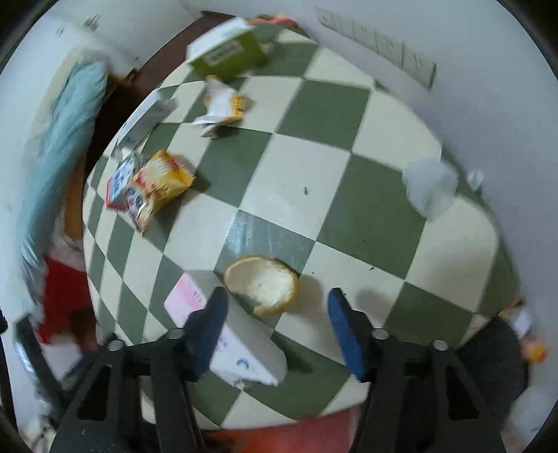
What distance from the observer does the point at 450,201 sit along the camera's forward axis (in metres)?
0.13

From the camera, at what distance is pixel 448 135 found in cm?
11.9

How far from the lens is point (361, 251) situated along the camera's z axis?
148mm

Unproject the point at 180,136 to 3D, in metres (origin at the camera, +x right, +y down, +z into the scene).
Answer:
(-0.124, -0.129, 0.235)

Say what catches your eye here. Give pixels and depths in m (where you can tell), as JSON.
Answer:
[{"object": "snack bag", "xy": [160, 185], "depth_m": 0.187}, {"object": "crumpled wrapper", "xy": [223, 108], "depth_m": 0.200}, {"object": "clear plastic cup", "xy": [428, 188]}, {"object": "pink tissue pack", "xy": [227, 334], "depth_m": 0.136}, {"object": "green box", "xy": [227, 52]}]

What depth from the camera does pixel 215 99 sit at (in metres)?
0.20

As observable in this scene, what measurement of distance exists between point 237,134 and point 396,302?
0.688 ft

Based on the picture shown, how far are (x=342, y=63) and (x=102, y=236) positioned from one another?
0.44 m

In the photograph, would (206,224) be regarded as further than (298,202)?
Yes

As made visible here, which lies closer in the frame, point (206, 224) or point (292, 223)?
point (292, 223)

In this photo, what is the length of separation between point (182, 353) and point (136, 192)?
19.8cm

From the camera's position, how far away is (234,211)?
18.8cm

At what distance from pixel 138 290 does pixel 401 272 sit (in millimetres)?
286

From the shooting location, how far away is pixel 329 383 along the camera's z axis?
0.459ft

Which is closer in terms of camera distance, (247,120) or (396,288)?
(396,288)

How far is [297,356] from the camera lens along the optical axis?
0.15m

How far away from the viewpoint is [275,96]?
19.2 centimetres

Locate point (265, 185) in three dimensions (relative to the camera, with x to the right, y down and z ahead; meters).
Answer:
(-0.010, -0.043, 0.181)
